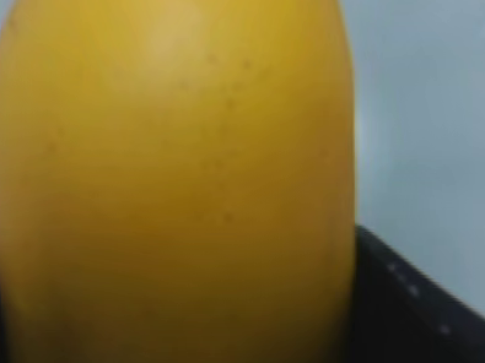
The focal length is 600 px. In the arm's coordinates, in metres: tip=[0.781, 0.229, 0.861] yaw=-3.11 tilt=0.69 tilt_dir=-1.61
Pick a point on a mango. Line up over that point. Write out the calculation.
Mango: at (163, 152)
Spot straight below the gripper: (175, 270)
Error right in the picture ≈ -0.005 m
Error up in the picture ≈ 0.013 m
Picture right, in the arm's axes = (cos(yaw), sin(yaw)) = (cos(-3.11), sin(-3.11)) = (-1.000, -0.032)
Picture up, in the arm's axes = (-sin(yaw), cos(yaw)) = (0.032, -1.000)
Move = error right × picture right + error up × picture up = -0.005 × (-1.000, -0.032) + 0.013 × (0.032, -1.000) = (0.005, -0.013) m
Goal = tip + move = (0.781, 0.229) + (0.005, -0.013) = (0.786, 0.216) m
Length of the move = √(0.005² + (-0.013)²) = 0.014 m
Lined up to begin with (within 0.02 m)? 0.014 < 0.02, so yes
